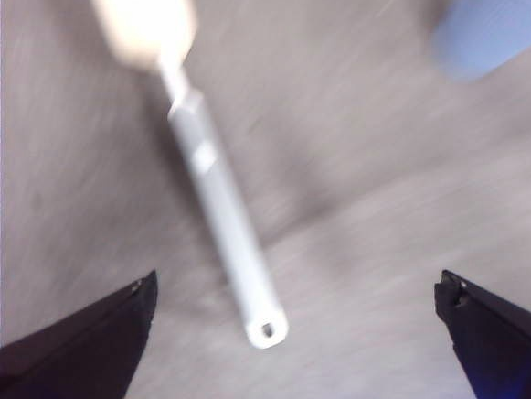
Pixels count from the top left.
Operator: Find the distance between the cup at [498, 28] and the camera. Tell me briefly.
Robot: 27.4 centimeters or so.
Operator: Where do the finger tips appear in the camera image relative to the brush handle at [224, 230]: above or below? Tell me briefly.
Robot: In the camera image, the finger tips are below the brush handle at [224, 230].
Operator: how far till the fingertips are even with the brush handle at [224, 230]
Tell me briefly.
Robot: Estimated 14.1 centimeters.
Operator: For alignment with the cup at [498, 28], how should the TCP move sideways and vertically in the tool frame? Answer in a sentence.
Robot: That's 13.0 centimeters to the right and 8.2 centimeters up.
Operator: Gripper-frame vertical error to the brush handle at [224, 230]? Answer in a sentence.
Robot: The TCP, moving up or down in the gripper frame to center on the brush handle at [224, 230], needs to go 4.1 centimeters down.
